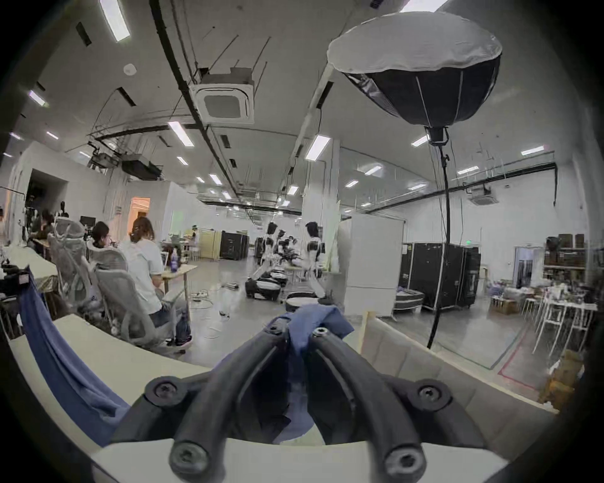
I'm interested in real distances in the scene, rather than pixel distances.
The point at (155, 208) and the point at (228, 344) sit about 6.10 m from each other.
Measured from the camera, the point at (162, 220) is 5.08 m away.
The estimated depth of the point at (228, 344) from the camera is 1.59 m.
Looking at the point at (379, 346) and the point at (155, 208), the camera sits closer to the point at (379, 346).
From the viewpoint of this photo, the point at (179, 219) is 5.84 m away.
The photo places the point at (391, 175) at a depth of 6.63 m.
